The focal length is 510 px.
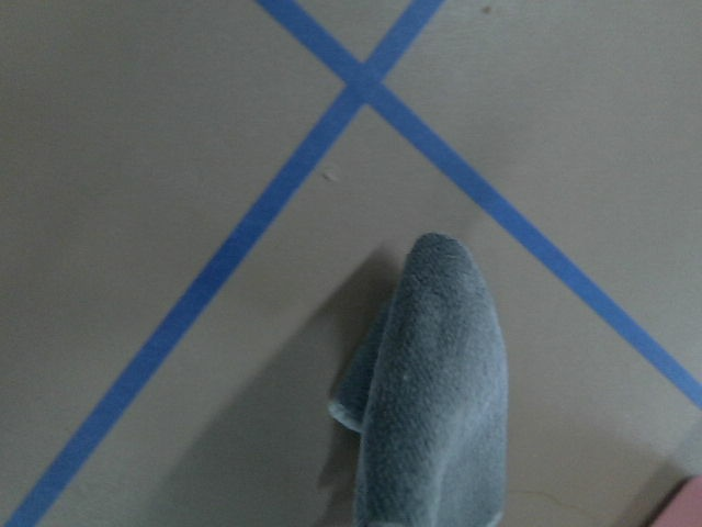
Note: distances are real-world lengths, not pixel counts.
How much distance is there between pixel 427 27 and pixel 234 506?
0.665 feet

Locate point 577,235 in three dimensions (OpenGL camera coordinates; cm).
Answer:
(9.7, 1.1, -21.8)

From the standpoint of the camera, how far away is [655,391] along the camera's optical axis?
247 mm

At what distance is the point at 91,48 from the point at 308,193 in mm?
85

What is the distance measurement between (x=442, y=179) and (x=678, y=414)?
0.579 ft

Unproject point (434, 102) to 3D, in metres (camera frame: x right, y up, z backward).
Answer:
(0.031, 0.060, -0.192)

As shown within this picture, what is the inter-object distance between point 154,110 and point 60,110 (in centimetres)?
2.9

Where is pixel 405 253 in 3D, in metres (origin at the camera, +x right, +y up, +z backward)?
(0.021, 0.004, -0.202)

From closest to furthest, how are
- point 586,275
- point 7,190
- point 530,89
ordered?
point 7,190
point 530,89
point 586,275

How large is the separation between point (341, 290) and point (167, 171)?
77 mm

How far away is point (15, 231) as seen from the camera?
168mm

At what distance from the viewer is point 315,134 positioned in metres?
0.185

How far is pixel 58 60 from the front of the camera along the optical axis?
0.531 ft

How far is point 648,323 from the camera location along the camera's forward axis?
0.237 metres

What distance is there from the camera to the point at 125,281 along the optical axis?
0.181 metres

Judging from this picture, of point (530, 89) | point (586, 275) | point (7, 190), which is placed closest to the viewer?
point (7, 190)

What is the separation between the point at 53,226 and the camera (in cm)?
17.2

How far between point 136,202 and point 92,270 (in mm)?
29

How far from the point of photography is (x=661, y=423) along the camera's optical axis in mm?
252

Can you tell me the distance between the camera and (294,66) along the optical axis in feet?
0.586

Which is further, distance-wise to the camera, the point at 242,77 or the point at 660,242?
the point at 660,242

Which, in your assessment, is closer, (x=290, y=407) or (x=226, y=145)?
(x=226, y=145)
